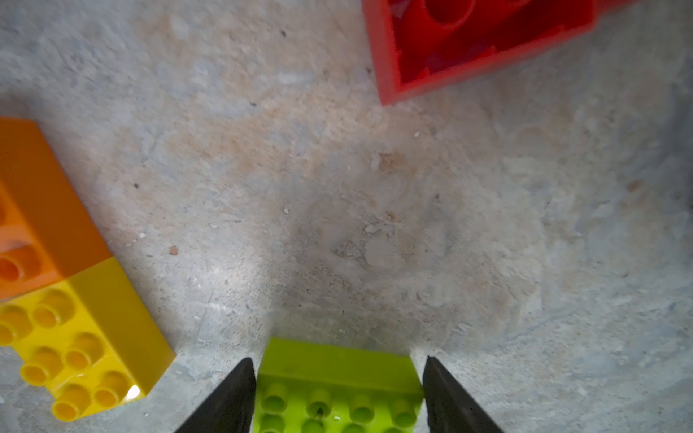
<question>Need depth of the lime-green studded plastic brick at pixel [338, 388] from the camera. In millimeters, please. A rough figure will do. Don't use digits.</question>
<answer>Eighty-eight millimetres.</answer>
